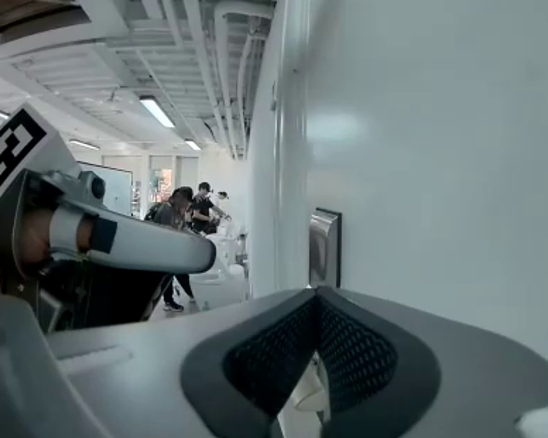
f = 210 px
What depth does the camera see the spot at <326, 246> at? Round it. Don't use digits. Twenty-two centimetres
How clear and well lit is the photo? The room is brightly lit, but the picture is somewhat soft and the people in the background lack fine detail.
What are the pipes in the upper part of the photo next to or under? Under the white ceiling
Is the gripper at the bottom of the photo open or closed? The dark, textured fingers look close together at their far ends but have a gap between them nearer the camera, so it seems closed or nearly closed.
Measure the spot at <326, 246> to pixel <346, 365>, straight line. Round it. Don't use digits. Fifteen centimetres
